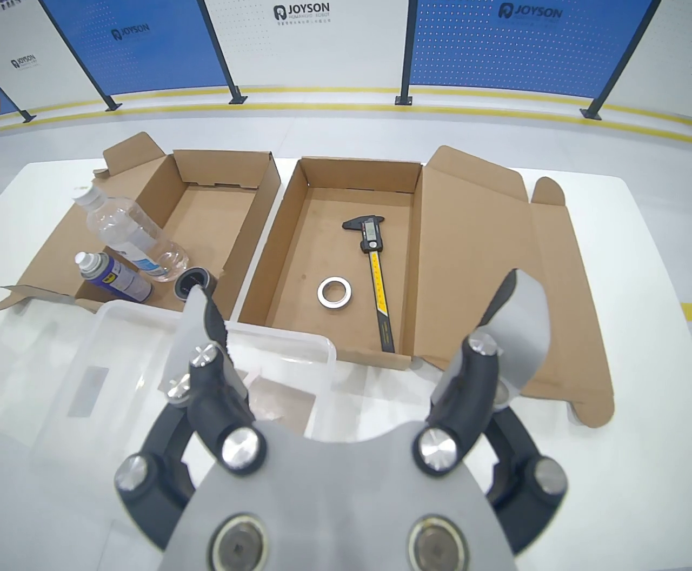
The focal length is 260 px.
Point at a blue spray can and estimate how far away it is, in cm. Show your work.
Pixel: (101, 268)
Opposite edges: (76, 256), (149, 294)
Size in the image = √((149 - 76)² + (294 - 256)²) = 82 px
Real size ≈ 10.8 cm
Distance from the camera = focal length · real size / size in the image = 260 · 10.8 / 82 = 34.2 cm
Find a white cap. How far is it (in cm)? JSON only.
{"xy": [90, 197], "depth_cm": 27.6}
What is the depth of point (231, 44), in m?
1.901
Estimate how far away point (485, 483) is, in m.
0.272
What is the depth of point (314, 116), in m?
2.015
